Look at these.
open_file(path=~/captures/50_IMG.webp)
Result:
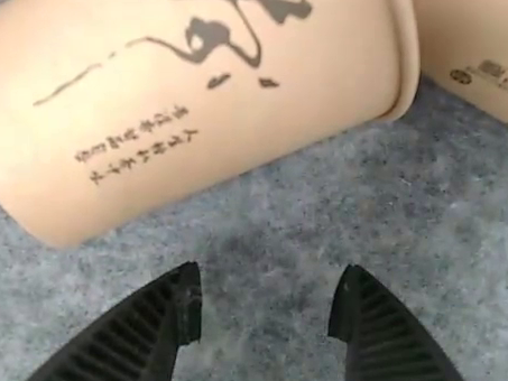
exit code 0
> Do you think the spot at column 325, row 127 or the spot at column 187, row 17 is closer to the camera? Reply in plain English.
I'd say the spot at column 187, row 17.
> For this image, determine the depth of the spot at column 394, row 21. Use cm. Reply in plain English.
Around 9.5 cm.
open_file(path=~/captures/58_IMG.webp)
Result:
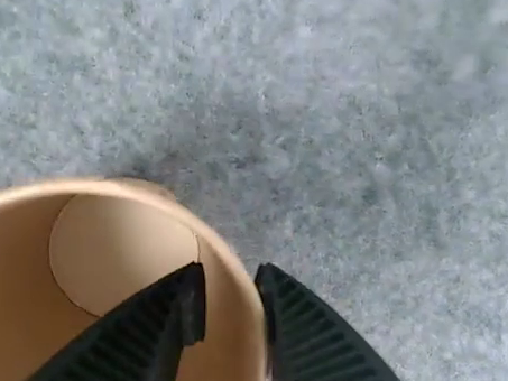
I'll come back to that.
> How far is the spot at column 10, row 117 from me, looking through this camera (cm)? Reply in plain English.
Looks like 17.0 cm.
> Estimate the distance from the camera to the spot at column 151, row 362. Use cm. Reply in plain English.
About 9.7 cm from the camera.
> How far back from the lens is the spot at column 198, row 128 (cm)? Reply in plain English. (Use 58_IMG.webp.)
Roughly 18.8 cm from the viewpoint.
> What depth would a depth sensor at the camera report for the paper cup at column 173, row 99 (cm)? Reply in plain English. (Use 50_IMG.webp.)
It's roughly 9.5 cm from the lens.
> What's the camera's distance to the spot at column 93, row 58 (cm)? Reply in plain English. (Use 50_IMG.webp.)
9.1 cm, roughly.
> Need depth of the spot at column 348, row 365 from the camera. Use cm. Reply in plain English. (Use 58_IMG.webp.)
Looks like 9.5 cm.
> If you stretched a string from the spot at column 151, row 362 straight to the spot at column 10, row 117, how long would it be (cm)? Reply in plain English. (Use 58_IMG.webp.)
Roughly 11.3 cm in a straight line.
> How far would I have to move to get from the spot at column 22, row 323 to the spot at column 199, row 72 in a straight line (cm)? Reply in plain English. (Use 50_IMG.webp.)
approx 9.2 cm
